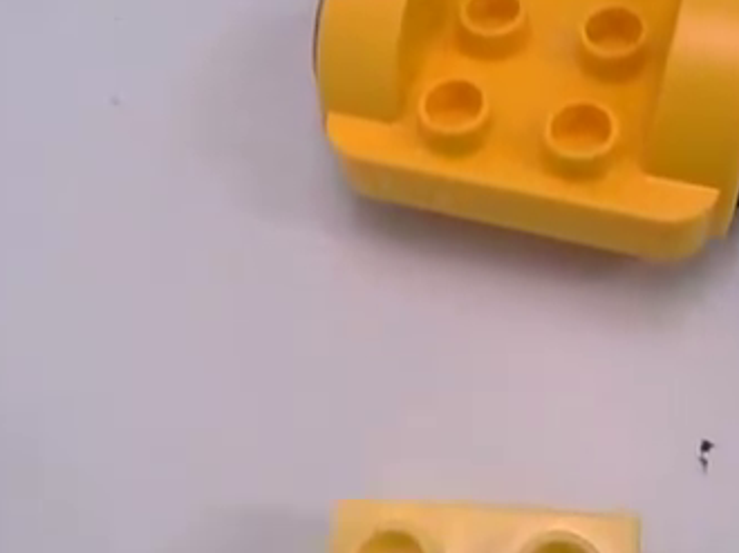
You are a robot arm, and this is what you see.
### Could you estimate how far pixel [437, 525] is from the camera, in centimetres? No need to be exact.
approx. 9 centimetres

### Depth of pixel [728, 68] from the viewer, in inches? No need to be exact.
approx. 4 inches

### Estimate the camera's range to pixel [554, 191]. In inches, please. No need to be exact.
approx. 4 inches

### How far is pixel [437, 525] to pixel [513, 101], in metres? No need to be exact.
approx. 0.05 metres

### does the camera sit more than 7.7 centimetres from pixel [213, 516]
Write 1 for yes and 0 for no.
1

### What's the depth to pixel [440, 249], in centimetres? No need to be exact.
approx. 13 centimetres

